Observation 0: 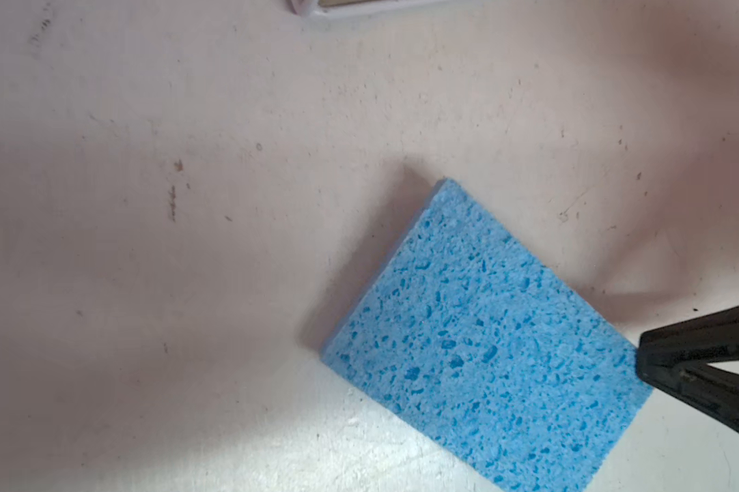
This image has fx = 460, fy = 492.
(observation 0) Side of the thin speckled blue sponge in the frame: right.
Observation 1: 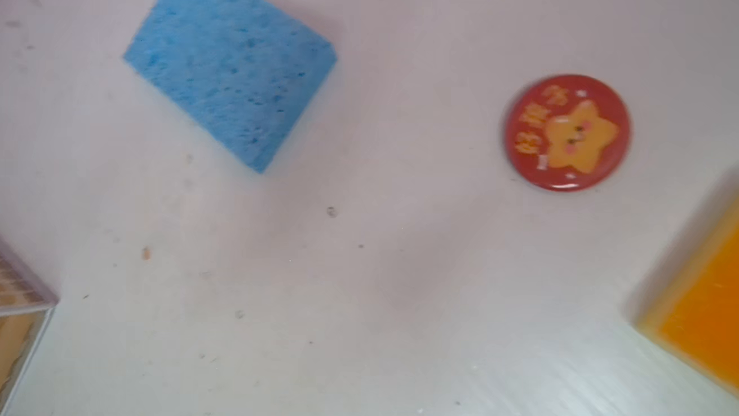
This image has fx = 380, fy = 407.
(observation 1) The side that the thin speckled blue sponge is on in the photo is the left.
